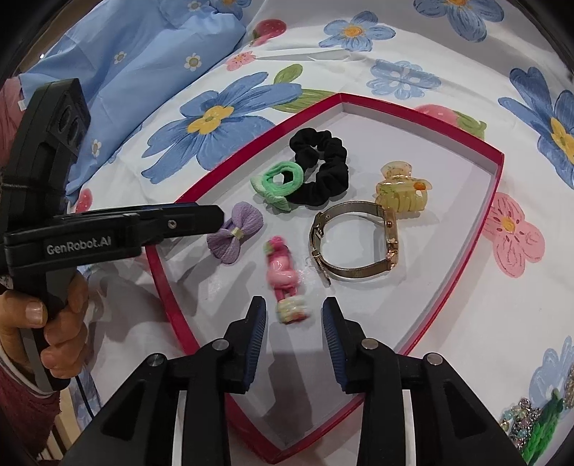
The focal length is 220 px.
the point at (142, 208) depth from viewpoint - 0.103 m
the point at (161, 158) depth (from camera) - 0.298 m
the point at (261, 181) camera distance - 0.191 m
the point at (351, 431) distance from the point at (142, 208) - 0.170 m
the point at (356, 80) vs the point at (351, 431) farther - the point at (356, 80)
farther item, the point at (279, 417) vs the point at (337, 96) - the point at (337, 96)
